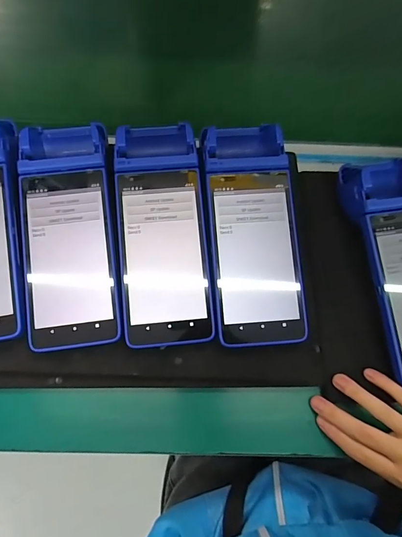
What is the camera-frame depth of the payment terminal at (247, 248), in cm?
32.8
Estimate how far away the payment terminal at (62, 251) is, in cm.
31.7
